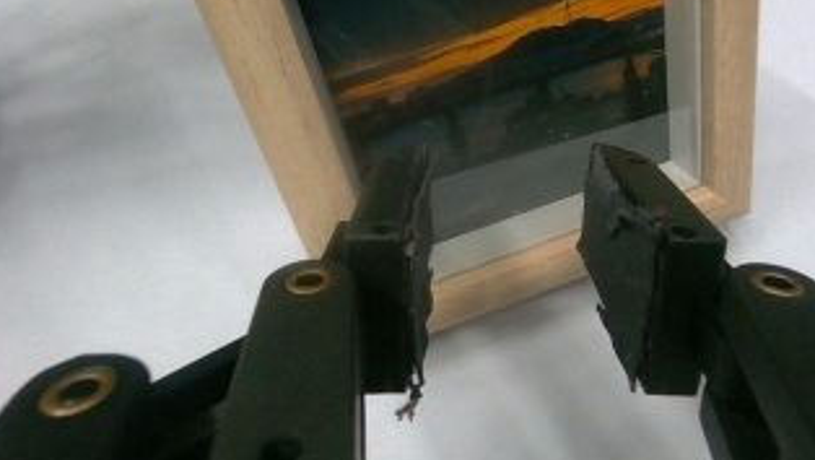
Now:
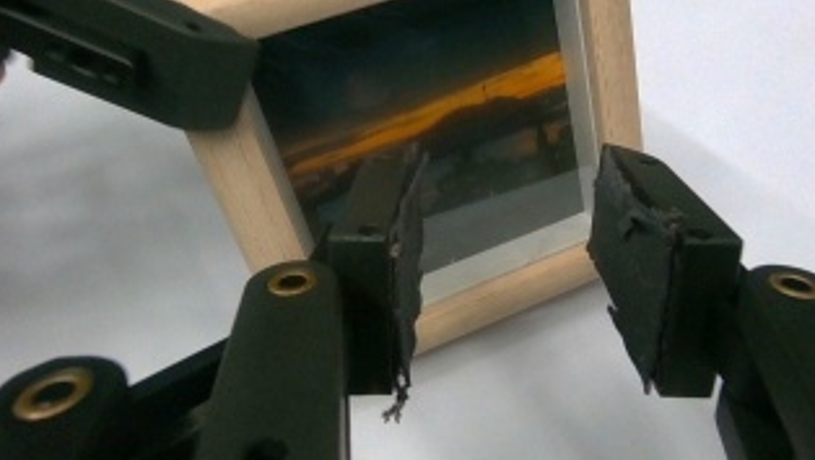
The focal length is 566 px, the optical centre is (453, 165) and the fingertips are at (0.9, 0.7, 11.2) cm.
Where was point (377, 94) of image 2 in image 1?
[440, 10]
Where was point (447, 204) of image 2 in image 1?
[516, 146]
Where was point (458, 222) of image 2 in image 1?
[525, 169]
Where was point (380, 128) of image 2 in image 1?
[443, 51]
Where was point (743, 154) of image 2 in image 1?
out of view
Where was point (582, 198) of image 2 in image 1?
[669, 146]
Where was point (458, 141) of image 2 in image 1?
[532, 71]
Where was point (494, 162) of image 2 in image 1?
[573, 98]
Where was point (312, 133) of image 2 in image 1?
[363, 54]
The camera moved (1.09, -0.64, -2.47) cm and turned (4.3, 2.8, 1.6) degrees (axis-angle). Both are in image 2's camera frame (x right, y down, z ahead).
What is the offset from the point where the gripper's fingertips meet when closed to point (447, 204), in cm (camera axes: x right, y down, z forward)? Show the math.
In image 1: (516, 146)
Lens distortion: small
Corrected for the turn = (516, 146) rotated by (-4.3, -2.8, -1.6) degrees = (488, 187)
Disparity in x = 488 - 447 = 41 px
Pixels from centre = 488 - 453 = 35 px
Depth = (focal length · move right - pixels from centre · move ahead) / disparity = (566 · 1.09 - 35 · (-2.47)) / 41 = (616.94 - (-86.45)) / 41 = 703.39 / 41 = 17.2 cm
Right of the camera = (x - centre x) · depth / focal length = (447 - 453) · 17.2 / 566 = -0.2 cm
Down from the camera = (y - centre y) · depth / focal length = (204 - 165) · 17.2 / 566 = 1.2 cm
Offset = (right, down, depth) - fingertips = (-0.2, 1.2, 17.2) - (0.9, 0.7, 11.2) = (-1.1, 0.5, 6.0) cm
Between the fingers? no
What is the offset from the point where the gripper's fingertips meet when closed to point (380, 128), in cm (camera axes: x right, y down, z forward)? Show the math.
In image 1: (443, 51)
Lens distortion: small
Corrected for the turn = (443, 51) rotated by (-4.3, -2.8, -1.6) degrees = (413, 95)
Disparity in x = 413 - 380 = 33 px
Pixels from centre = 413 - 453 = -40 px
Depth = (focal length · move right - pixels from centre · move ahead) / disparity = (566 · 1.09 - (-40) · (-2.47)) / 33 = (616.94 - 98.8) / 33 = 518.14 / 33 = 15.7 cm
Right of the camera = (x - centre x) · depth / focal length = (380 - 453) · 15.7 / 566 = -2.0 cm
Down from the camera = (y - centre y) · depth / focal length = (128 - 165) · 15.7 / 566 = -1.0 cm
Offset = (right, down, depth) - fingertips = (-2.0, -1.0, 15.7) - (0.9, 0.7, 11.2) = (-2.9, -1.7, 4.5) cm
Between the fingers? no
